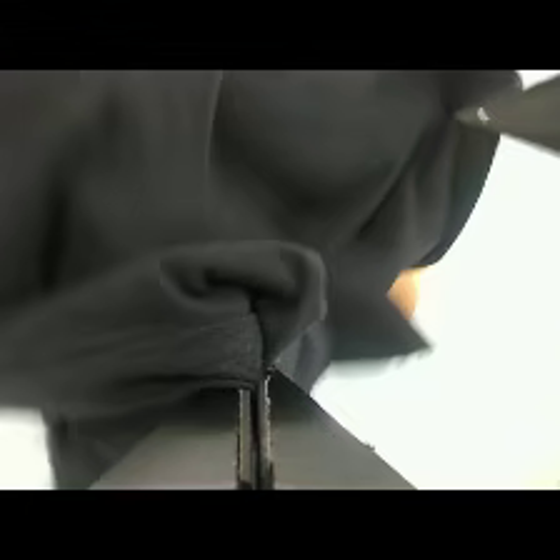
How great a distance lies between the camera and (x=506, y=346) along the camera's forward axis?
19.95 inches

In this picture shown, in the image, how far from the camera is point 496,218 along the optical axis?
0.486 metres

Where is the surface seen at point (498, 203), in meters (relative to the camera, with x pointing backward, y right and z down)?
(-0.486, 0.192, -0.070)

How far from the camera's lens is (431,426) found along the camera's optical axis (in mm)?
456

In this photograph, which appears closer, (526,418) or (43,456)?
(43,456)

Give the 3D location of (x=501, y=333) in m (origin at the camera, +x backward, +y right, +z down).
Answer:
(-0.501, 0.201, 0.037)

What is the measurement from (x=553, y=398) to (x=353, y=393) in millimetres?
257

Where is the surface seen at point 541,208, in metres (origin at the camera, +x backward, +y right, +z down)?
(-0.521, 0.243, -0.070)

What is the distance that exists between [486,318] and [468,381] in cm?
5.3

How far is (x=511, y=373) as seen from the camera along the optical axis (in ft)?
1.685

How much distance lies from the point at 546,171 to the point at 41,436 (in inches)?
18.06

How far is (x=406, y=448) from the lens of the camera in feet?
1.441

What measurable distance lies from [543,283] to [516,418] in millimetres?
121

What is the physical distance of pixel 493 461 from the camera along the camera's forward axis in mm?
506

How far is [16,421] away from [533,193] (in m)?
0.443

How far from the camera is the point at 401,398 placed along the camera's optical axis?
1.425ft

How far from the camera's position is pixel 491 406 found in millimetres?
500

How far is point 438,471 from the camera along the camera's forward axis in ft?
1.519

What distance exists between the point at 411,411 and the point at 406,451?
29mm

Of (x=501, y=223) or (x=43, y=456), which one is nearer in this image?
(x=43, y=456)
